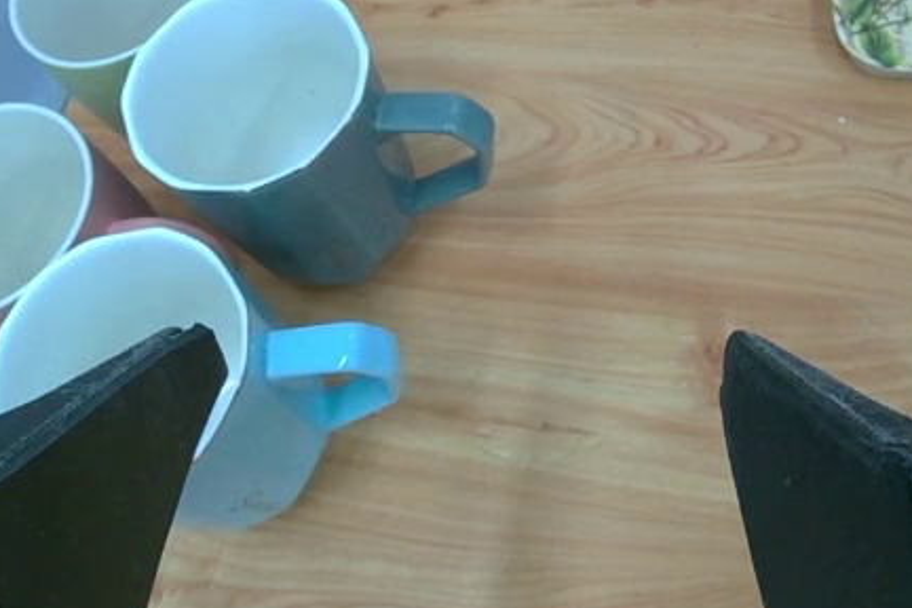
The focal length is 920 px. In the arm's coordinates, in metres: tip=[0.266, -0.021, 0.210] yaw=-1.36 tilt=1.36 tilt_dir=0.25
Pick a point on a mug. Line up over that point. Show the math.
Mug: at (267, 123)
Where the gripper would land: (563, 538)
Offset right in the picture: about -0.103 m
Offset up in the picture: about 0.147 m
Picture right, in the arm's axes = (cos(yaw), sin(yaw)) = (cos(-1.36), sin(-1.36)) = (0.209, -0.978)
Picture up, in the arm's axes = (-sin(yaw), cos(yaw)) = (0.978, 0.209)
Move = offset right * picture right + offset up * picture up = -0.103 * (0.209, -0.978) + 0.147 * (0.978, 0.209) = (0.122, 0.131) m
Target = tip + move = (0.266, -0.021) + (0.122, 0.131) = (0.388, 0.110) m
Length of the move = sqrt(0.122^2 + 0.131^2) = 0.179 m
Lined up to begin with (within 0.02 m)? 0.179 >= 0.02, so no
